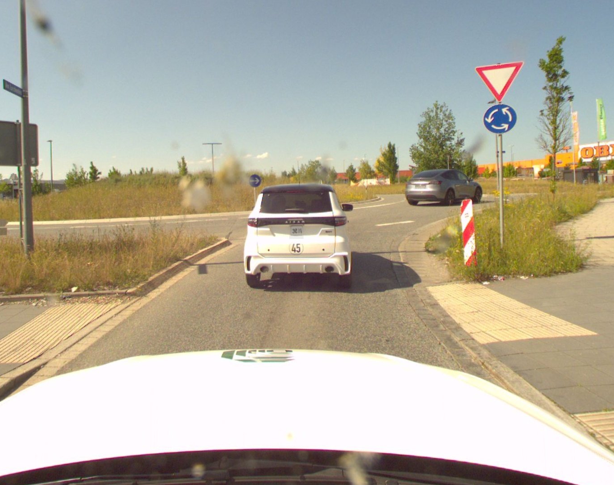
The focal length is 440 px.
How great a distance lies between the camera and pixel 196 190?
22264 mm

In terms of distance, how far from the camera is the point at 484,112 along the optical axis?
892 cm

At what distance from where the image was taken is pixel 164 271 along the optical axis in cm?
693

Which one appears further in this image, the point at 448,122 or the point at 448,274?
the point at 448,122

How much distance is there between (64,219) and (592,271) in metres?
17.5

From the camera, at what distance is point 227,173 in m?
26.1

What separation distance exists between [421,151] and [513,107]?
48910 mm

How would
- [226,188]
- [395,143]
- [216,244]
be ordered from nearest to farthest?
[216,244], [226,188], [395,143]

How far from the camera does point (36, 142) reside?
8.38 meters

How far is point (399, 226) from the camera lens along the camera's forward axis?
12841 millimetres

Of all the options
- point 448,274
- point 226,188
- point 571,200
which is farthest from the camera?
point 226,188

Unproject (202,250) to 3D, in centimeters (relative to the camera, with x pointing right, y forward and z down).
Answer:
(-219, 877, 15)

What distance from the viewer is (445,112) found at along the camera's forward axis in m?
56.0

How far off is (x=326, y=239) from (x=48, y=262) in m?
4.55

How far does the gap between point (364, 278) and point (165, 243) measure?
4.34m

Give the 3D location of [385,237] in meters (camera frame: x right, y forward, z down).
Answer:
(1.75, 10.68, -0.15)

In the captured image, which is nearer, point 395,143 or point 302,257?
point 302,257

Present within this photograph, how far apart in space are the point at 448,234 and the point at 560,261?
1.91m

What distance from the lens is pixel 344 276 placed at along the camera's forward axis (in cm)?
619

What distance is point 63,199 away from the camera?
70.9 ft

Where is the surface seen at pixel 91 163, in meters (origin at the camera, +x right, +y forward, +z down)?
(-36.22, 67.60, -12.90)

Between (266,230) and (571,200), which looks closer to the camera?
(266,230)

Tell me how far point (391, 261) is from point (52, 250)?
19.1ft
